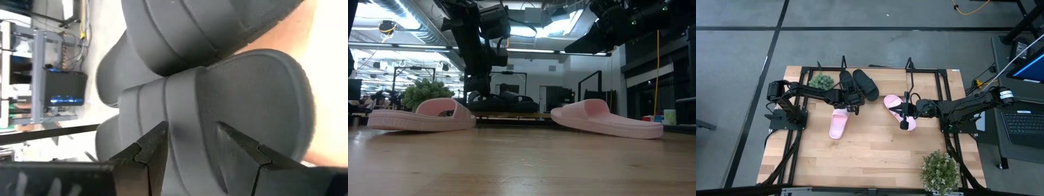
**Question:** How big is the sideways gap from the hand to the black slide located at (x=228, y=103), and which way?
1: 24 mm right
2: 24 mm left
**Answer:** 1

